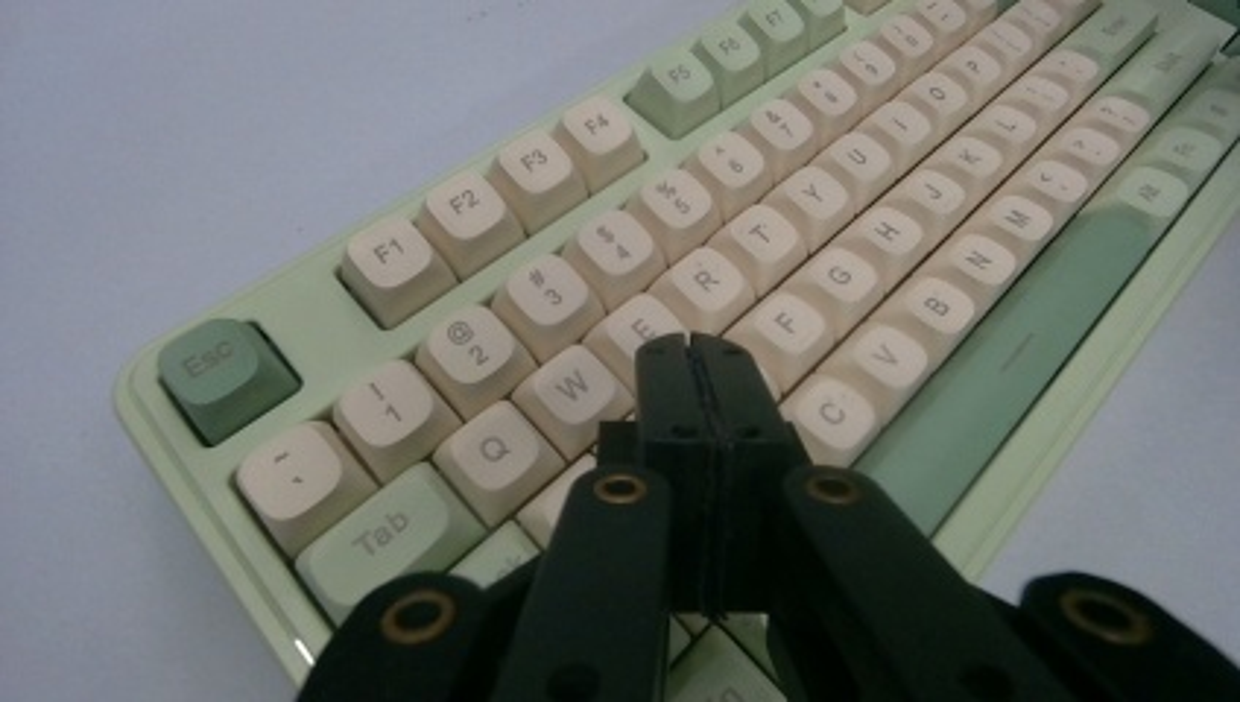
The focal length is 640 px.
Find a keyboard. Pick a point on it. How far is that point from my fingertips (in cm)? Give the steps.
Where the fingertips would meet: at (678, 388), depth ≈ 11.2 cm
Keyboard: at (902, 188), depth ≈ 15.7 cm
Ahead = object depth - fingertip depth = 15.7 - 11.2 = 4.5 cm
Right of the fingertips ≈ 6.0 cm
Down from the fingertips ≈ -4.7 cm
Straight-line distance = √(ahead² + right² + down²) = √(4.5² + 6.0² + (-4.7)²) = 8.9 cm
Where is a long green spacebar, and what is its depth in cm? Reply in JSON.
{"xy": [928, 457], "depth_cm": 12.1}
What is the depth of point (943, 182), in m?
0.157
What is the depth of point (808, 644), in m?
0.067
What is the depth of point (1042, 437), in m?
0.129
